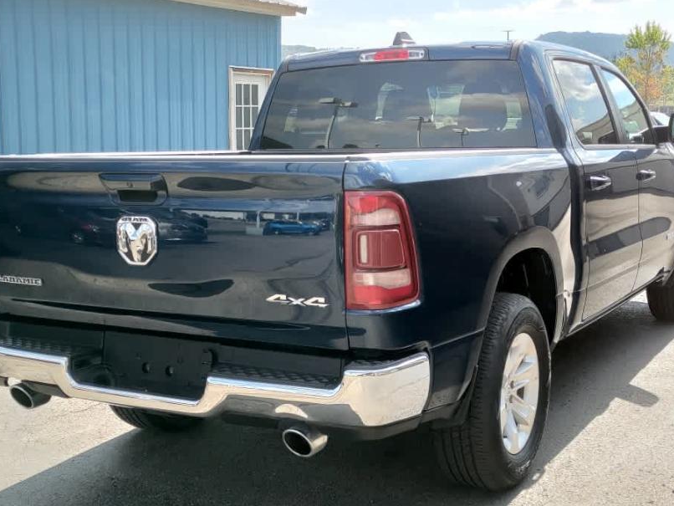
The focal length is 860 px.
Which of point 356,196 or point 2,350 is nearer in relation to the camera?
point 356,196

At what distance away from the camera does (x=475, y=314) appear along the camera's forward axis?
316cm

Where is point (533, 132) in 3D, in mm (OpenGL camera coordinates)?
(961, 590, -4204)

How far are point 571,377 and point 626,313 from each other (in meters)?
2.07

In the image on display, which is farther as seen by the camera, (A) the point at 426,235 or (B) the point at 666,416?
(B) the point at 666,416

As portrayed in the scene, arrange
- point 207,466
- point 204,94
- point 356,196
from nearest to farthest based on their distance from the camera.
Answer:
point 356,196 → point 207,466 → point 204,94

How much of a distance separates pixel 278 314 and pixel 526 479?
5.09 feet

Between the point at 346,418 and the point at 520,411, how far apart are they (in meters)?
1.20

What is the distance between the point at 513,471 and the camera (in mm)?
3513

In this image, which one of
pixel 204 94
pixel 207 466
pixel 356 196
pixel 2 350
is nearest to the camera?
pixel 356 196

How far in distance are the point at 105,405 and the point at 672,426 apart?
3054 mm

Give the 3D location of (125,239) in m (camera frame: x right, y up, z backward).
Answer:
(-0.77, 0.05, -3.11)

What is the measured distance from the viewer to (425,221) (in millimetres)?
2923

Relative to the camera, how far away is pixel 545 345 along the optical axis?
3.78 m

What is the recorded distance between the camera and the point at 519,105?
4.28 metres

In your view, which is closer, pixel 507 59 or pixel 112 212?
pixel 112 212

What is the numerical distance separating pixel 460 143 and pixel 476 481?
5.59 ft

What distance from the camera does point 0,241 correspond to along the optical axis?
3.44 metres

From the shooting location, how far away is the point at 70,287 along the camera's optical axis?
10.7 ft

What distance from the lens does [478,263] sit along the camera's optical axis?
320 centimetres

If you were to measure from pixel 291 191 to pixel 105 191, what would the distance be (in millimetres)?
776

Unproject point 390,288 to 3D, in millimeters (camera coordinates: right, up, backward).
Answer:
(175, -114, -2790)

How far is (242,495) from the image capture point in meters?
3.61
